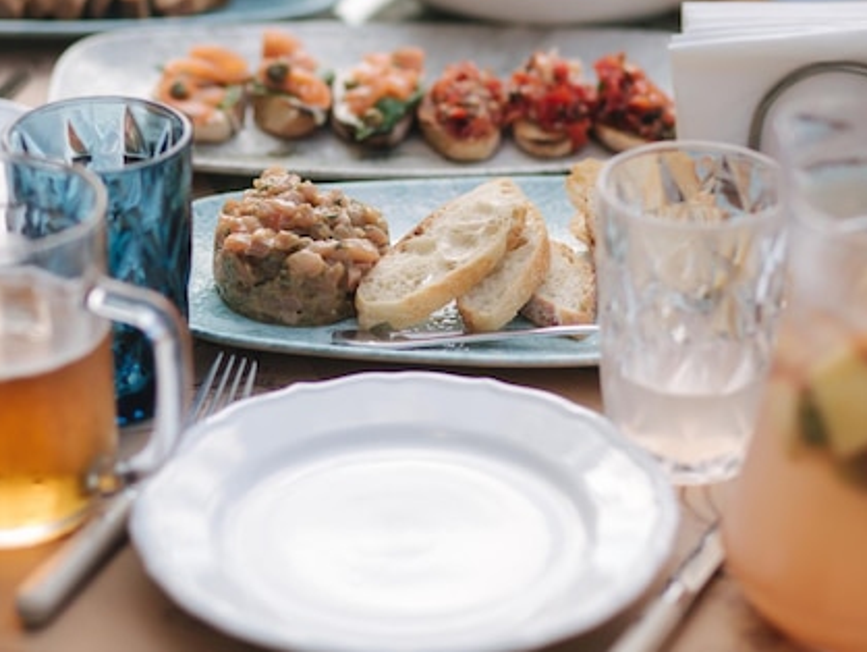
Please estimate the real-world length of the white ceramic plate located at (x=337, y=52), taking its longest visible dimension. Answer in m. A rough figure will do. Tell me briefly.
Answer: Lengthwise, the white ceramic plate located at (x=337, y=52) comes in at around 0.36 m.
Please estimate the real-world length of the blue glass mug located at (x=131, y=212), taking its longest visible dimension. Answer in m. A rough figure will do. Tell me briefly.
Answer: Lengthwise, the blue glass mug located at (x=131, y=212) comes in at around 0.14 m.
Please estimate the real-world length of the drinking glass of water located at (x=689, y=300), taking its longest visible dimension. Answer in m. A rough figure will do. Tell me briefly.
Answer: Lengthwise, the drinking glass of water located at (x=689, y=300) comes in at around 0.14 m.
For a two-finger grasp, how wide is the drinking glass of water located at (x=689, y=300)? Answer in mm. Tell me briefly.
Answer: Width-wise, the drinking glass of water located at (x=689, y=300) comes in at 72 mm.
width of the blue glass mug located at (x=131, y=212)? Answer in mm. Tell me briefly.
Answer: The real-world width of the blue glass mug located at (x=131, y=212) is close to 77 mm.
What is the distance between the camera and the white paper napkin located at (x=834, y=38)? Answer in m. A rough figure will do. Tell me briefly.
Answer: The distance between the lens and the white paper napkin located at (x=834, y=38) is 1.16 m.
